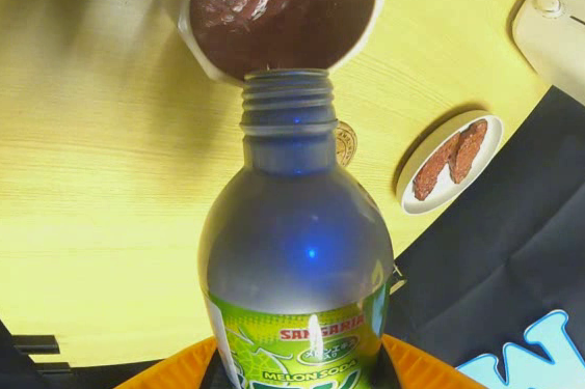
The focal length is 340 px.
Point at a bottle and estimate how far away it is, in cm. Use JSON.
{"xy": [295, 240], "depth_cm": 8.4}
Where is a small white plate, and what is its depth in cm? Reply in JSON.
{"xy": [447, 190], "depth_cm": 53.7}
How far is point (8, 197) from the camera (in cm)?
20.4
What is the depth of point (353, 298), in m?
0.089
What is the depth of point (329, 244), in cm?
8.6
